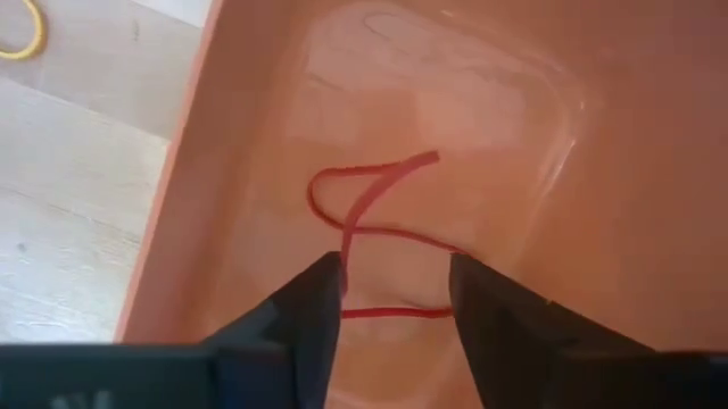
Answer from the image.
[request] Right or left: which way to slide the gripper toward the shallow rectangular orange bin at (560, 92)?
[reply] right
[request] Forward distance along the gripper's axis, fingertips to the shallow rectangular orange bin at (560, 92), in centimetres? A rough figure will do.
[reply] 4
[request] In the wrist cam view, is the shallow rectangular orange bin at (560, 92) up or down from where the gripper points, and by how much, in centimetres? A rough figure will do.
[reply] up by 5
